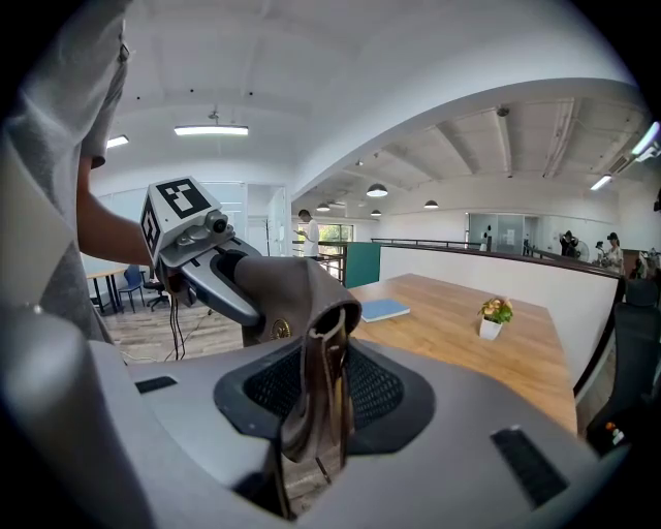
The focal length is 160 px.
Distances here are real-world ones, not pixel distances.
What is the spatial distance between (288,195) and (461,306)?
3.936m

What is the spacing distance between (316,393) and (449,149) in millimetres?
5713

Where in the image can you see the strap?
(318,341)

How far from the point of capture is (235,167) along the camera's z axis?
114.15 inches

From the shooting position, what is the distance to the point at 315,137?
99.84 inches

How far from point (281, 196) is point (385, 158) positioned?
325.7 centimetres

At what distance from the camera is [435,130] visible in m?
2.705

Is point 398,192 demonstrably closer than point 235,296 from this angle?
No

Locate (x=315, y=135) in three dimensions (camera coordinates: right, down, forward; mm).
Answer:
(-305, -2406, 2521)

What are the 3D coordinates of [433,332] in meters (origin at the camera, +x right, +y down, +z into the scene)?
(0.352, 0.246, 0.458)

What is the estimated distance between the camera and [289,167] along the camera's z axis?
3511 mm

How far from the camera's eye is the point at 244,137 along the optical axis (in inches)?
105.22

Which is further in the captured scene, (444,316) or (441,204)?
(441,204)

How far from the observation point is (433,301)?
698mm

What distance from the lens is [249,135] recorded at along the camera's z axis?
2.674 m

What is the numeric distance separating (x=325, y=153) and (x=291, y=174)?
5.341 feet

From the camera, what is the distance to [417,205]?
581.6 cm
